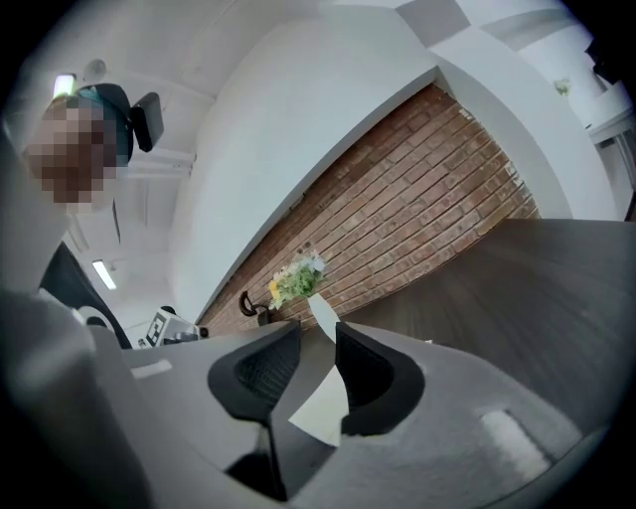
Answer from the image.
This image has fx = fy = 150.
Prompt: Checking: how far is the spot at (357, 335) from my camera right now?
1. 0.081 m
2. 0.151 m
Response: 1

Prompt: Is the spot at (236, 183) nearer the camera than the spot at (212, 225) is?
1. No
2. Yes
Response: 2

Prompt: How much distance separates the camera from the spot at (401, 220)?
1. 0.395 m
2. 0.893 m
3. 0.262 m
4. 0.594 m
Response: 4

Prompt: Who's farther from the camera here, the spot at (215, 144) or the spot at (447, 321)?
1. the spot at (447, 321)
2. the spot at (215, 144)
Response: 2

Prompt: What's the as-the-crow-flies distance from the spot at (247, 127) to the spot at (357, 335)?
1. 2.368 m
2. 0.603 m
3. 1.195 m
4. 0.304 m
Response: 3

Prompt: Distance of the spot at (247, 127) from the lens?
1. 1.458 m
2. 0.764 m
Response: 2

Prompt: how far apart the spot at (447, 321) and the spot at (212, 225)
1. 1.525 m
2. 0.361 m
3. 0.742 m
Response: 1

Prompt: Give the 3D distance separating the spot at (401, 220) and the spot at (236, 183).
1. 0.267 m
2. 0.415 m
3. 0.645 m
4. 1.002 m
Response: 4

